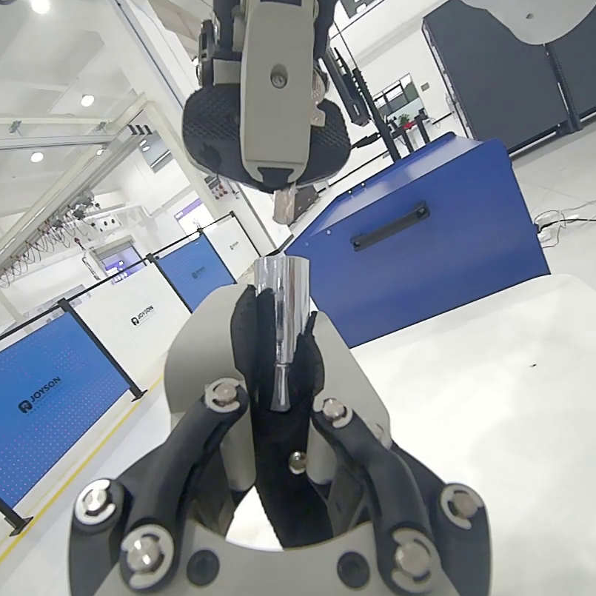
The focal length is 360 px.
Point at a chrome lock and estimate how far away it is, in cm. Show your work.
Position in the image: (282, 285)
Opposite edges: (280, 252), (286, 410)
Apparent span = sqrt((286 - 280)**2 + (410 - 252)**2) = 158 px
True span ~ 5.3 cm
Depth = focal length * true span / apparent span = 360 * 5.3 / 158 = 12.1 cm
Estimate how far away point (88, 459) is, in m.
2.834
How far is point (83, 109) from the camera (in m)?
4.989
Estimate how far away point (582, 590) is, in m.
0.206
